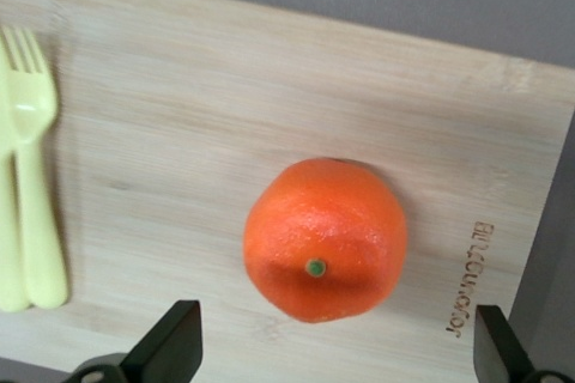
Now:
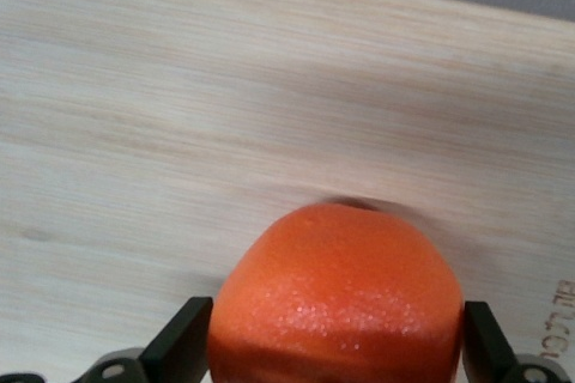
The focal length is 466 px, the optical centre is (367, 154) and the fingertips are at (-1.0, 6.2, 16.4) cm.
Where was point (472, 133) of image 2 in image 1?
[415, 120]
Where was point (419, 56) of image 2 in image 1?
[381, 69]
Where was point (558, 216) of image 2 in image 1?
[473, 176]
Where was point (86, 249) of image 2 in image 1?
[154, 196]
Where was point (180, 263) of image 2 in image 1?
[217, 207]
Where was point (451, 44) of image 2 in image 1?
[401, 62]
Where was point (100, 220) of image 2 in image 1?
[164, 176]
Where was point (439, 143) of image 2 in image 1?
[394, 126]
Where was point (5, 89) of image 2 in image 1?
[108, 84]
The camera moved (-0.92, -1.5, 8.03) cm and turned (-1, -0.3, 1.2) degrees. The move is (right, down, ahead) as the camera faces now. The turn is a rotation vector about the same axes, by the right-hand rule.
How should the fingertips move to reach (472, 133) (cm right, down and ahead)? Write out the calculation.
Same point in image 1: (415, 120)
Lens distortion: small
With the camera's turn undone = (415, 120) rotated by (1, 0.3, -1.2) degrees = (417, 111)
Parallax in x = 417 - 472 = -55 px
Pixels from centre = 417 - 367 = 50 px
Depth = (focal length * move right - pixels from centre * move ahead) / parallax = (466 * (-0.92) - 50 * 8.03) / (-55) = (-428.72 - 401.5) / (-55) = -830.22 / (-55) = 15.1 cm
Right of the camera = (x - centre x) * depth / focal length = (472 - 367) * 15.1 / 466 = 3.4 cm
Down from the camera = (y - centre y) * depth / focal length = (133 - 154) * 15.1 / 466 = -0.7 cm
Offset = (right, down, depth) - fingertips = (3.4, -0.7, 15.1) - (-1.0, 6.2, 16.4) = (4.4, -6.9, -1.3) cm
Between the fingers? no
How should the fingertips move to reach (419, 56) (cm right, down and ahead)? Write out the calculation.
Same point in image 1: (381, 69)
Lens distortion: small
With the camera's turn undone = (381, 69) rotated by (1, 0.3, -1.2) degrees = (382, 60)
Parallax in x = 382 - 419 = -37 px
Pixels from centre = 382 - 367 = 15 px
Depth = (focal length * move right - pixels from centre * move ahead) / parallax = (466 * (-0.92) - 15 * 8.03) / (-37) = (-428.72 - 120.45) / (-37) = -549.17 / (-37) = 14.8 cm
Right of the camera = (x - centre x) * depth / focal length = (419 - 367) * 14.8 / 466 = 1.7 cm
Down from the camera = (y - centre y) * depth / focal length = (56 - 154) * 14.8 / 466 = -3.1 cm
Offset = (right, down, depth) - fingertips = (1.7, -3.1, 14.8) - (-1.0, 6.2, 16.4) = (2.7, -9.3, -1.6) cm
Between the fingers? no
